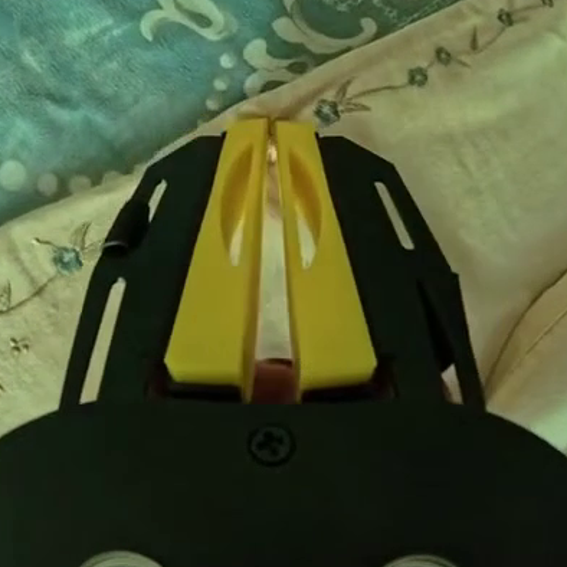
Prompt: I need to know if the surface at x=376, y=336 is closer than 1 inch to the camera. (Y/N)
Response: N

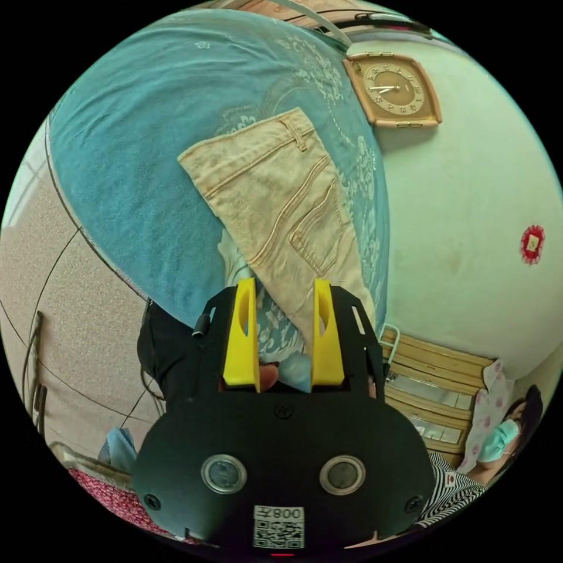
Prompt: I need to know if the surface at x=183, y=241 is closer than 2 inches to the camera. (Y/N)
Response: N

